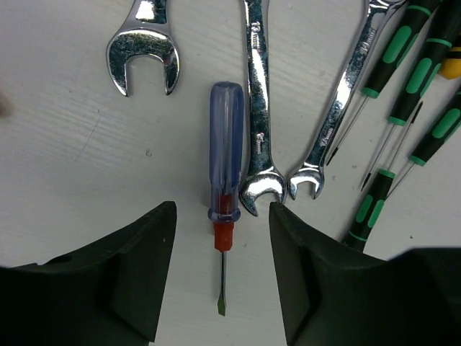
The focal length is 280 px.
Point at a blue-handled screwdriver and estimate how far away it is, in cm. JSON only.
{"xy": [225, 137], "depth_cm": 15.6}
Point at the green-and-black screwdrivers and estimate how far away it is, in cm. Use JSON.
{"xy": [396, 47], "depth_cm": 15.8}
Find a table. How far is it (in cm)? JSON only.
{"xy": [64, 165], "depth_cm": 16.1}
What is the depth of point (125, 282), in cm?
8.3
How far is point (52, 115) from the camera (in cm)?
15.2
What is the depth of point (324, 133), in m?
0.176
